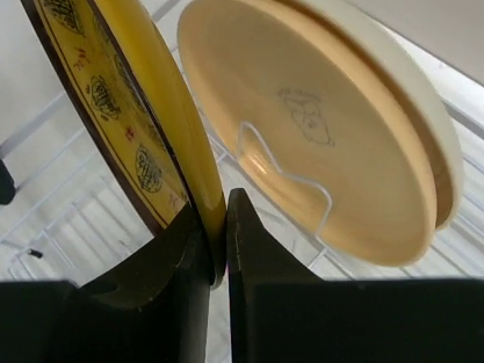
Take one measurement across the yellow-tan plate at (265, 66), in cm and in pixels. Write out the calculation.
Real size ≈ 18.0 cm
Edge pixels: (191, 3), (428, 240)
Size in pixels = √((428 − 191)² + (240 − 3)²) = 335 px
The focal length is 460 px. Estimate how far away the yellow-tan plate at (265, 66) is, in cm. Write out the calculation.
Distance = focal length × real size ÷ size in pixels = 460 × 18.0 ÷ 335 = 24.7 cm
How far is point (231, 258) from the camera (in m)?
0.092
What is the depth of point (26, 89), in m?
0.448
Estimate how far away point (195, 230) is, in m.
0.106
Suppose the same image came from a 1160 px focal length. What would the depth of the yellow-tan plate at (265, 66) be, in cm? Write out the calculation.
Distance = focal length × real size ÷ size in pixels = 1160 × 18.0 ÷ 335 = 62.3 cm
